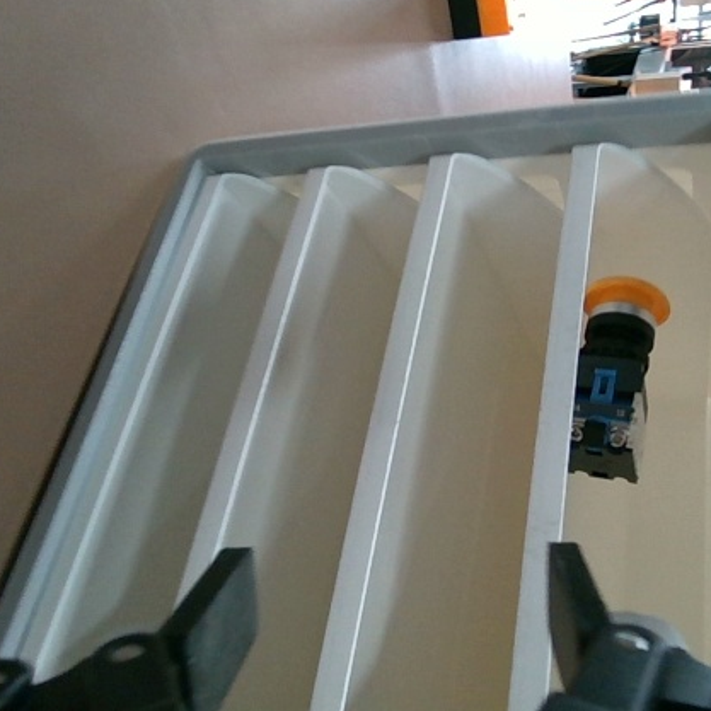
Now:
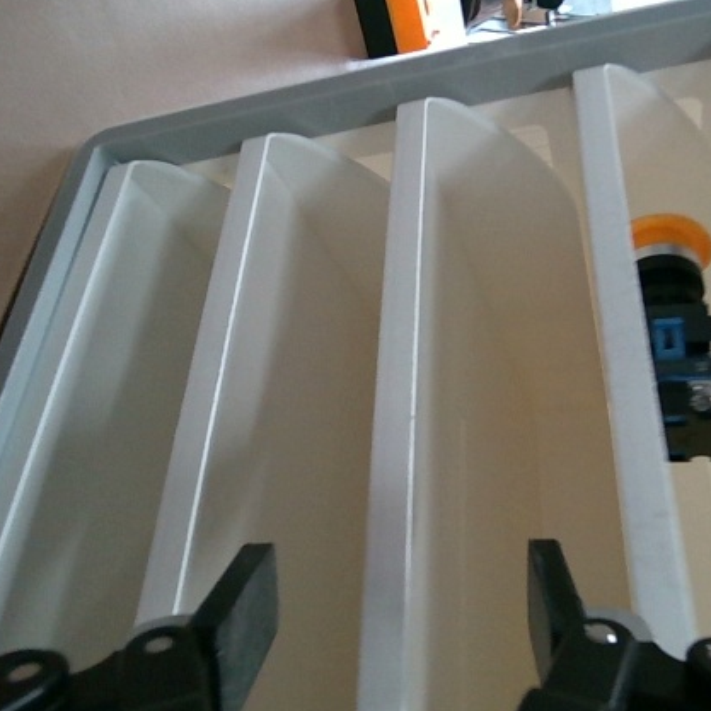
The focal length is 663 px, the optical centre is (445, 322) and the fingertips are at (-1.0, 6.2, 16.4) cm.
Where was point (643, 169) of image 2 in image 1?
[627, 228]
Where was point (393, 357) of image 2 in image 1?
[392, 371]
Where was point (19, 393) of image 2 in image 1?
[123, 373]
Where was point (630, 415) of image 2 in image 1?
[547, 446]
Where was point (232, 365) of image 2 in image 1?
[280, 356]
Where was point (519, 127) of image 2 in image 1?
[533, 175]
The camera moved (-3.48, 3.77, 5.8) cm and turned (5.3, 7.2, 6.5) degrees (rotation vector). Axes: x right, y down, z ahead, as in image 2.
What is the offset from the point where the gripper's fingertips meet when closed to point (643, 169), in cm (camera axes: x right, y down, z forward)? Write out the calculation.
In image 1: (627, 228)
Lens distortion: small
With the camera's turn undone = (627, 228) rotated by (-5.3, -7.2, -6.5) degrees = (531, 277)
Disparity in x = 531 − 643 = -112 px
Pixels from centre = 531 − 445 = 86 px
Depth = (focal length × move right − pixels from centre × move ahead) ÷ disparity = (663 × (-3.48) − 86 × 5.8) ÷ (-112) = (-2307.24 − 498.8) ÷ (-112) = -2806.04 ÷ (-112) = 25.1 cm
Right of the camera = (x − centre x) × depth ÷ focal length = (643 − 445) × 25.1 ÷ 663 = 7.5 cm
Down from the camera = (y − centre y) × depth ÷ focal length = (169 − 322) × 25.1 ÷ 663 = -5.8 cm
From the fingertips = (right, down, depth) − fingertips = (7.5, -5.8, 25.1) − (-1.0, 6.2, 16.4) = (8.5, -12.0, 8.7) cm
Between the fingers? no
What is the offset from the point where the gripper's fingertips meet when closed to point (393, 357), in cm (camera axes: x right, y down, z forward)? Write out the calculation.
In image 1: (392, 371)
Lens distortion: small
With the camera's turn undone = (392, 371) rotated by (-5.3, -7.2, -6.5) degrees = (316, 445)
Disparity in y = 445 − 357 = 88 px
Pixels from centre = 445 − 322 = 123 px
Depth = (focal length × move down − pixels from centre × move ahead) ÷ disparity = (663 × 3.77 − 123 × 5.8) ÷ 88 = (2499.51 − 713.4) ÷ 88 = 1786.11 ÷ 88 = 20.3 cm
Right of the camera = (x − centre x) × depth ÷ focal length = (393 − 445) × 20.3 ÷ 663 = -1.6 cm
Down from the camera = (y − centre y) × depth ÷ focal length = (357 − 322) × 20.3 ÷ 663 = 1.1 cm
From the fingertips = (right, down, depth) − fingertips = (-1.6, 1.1, 20.3) − (-1.0, 6.2, 16.4) = (-0.6, -5.1, 3.9) cm
Between the fingers? no
